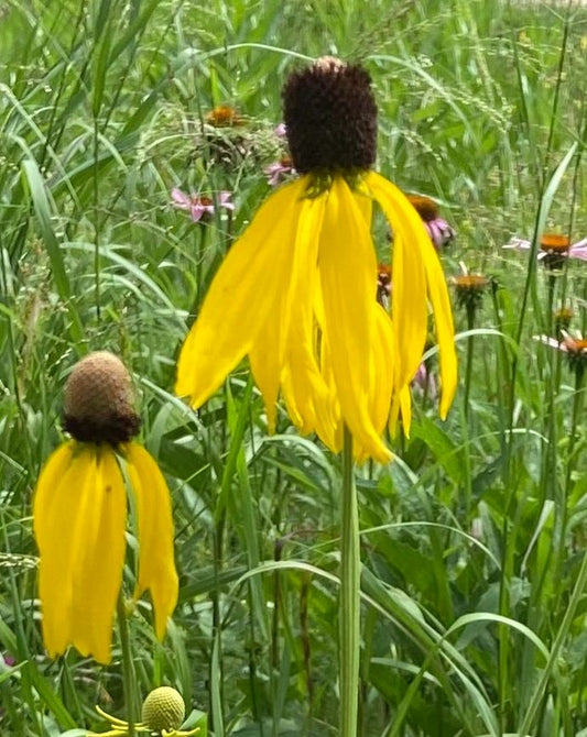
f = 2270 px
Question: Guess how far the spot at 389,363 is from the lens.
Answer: About 376 mm.

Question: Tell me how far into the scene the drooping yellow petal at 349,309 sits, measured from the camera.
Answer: About 368 mm.

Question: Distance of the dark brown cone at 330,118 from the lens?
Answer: About 391 mm.

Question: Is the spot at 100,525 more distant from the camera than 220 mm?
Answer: Yes.

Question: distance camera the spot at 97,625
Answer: About 401 mm.

